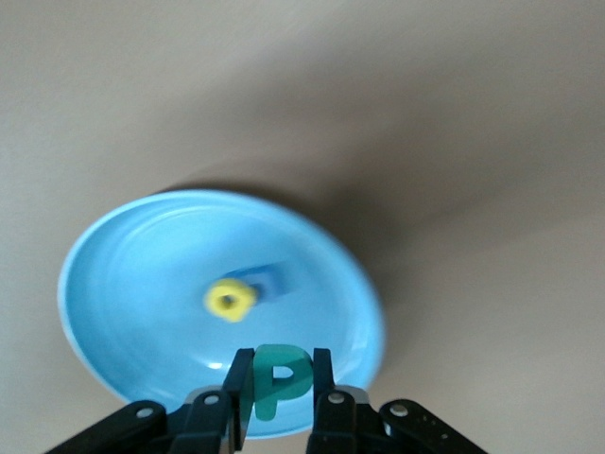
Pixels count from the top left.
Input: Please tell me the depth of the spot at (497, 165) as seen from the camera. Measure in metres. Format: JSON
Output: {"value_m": 0.195}
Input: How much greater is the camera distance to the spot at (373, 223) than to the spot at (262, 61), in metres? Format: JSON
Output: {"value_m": 0.035}
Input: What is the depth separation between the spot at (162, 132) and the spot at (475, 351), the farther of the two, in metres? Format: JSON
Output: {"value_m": 0.054}
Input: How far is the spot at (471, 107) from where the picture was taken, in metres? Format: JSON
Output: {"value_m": 0.183}
